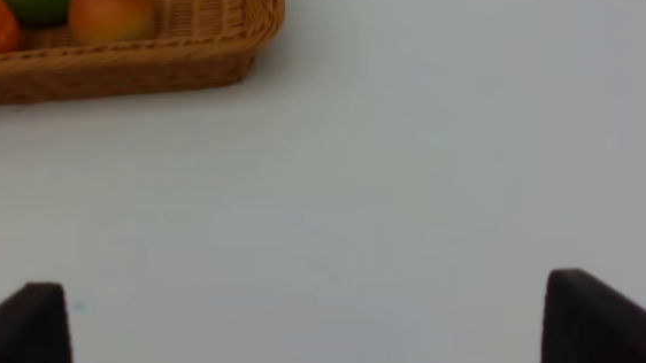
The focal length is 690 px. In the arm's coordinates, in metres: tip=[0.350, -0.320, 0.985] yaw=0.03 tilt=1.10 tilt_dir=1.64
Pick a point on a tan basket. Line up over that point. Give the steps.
Tan basket: pixel (112, 67)
Where the gripper would land: below the picture
Error right in the picture ≈ -0.133 m
Error up in the picture ≈ 0.287 m
Picture right, in the arm's axes = (cos(yaw), sin(yaw)) = (cos(0.03), sin(0.03)) = (1.000, 0.030)
Picture up, in the arm's axes = (-sin(yaw), cos(yaw)) = (-0.030, 1.000)
Move = error right × picture right + error up × picture up = -0.133 × (1.000, 0.030) + 0.287 × (-0.030, 1.000) = (-0.142, 0.283) m
New position = tip + move = (0.350, -0.320) + (-0.142, 0.283) = (0.208, -0.037) m
Distance to move = √((-0.142)² + 0.283²) = 0.317 m
Already lined up (within 0.02 m)? 0.317 ≥ 0.02, so no
